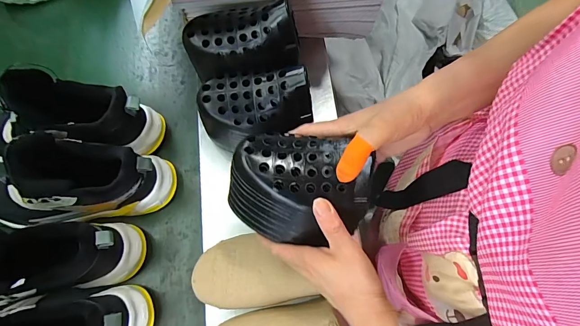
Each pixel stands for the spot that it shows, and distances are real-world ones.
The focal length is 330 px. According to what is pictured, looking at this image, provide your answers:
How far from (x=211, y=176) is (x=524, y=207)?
889 mm

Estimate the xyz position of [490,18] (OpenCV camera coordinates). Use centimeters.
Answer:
(62.1, -44.8, 103.0)

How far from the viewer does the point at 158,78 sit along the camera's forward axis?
0.612 metres

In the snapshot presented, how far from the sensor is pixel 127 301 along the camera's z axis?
456 mm

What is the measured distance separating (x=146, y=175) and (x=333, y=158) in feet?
0.943

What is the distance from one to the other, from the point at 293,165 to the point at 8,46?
0.679 metres

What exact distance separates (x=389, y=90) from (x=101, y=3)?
70.8cm

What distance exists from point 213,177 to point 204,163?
0.054 metres

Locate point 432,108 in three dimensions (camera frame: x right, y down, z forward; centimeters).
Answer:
(13.4, -5.1, 31.3)

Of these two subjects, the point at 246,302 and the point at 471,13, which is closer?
the point at 246,302

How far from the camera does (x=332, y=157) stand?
32.1 centimetres

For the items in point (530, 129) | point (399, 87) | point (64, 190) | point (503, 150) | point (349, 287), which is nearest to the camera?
point (530, 129)

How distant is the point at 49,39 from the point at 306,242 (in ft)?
2.152

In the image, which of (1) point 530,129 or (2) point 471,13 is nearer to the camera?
(1) point 530,129

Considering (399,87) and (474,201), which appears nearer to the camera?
(474,201)

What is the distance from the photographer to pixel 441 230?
1.091 feet

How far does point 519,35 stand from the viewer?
1.027 feet

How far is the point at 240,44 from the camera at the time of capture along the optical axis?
0.438 m

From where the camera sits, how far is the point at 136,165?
43.2cm

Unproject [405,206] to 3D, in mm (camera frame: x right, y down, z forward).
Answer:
(151, 56, 435)

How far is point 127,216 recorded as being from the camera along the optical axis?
52.4 cm

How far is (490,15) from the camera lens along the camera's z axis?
3.378 ft

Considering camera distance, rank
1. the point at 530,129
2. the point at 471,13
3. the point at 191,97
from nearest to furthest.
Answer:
the point at 530,129 → the point at 191,97 → the point at 471,13
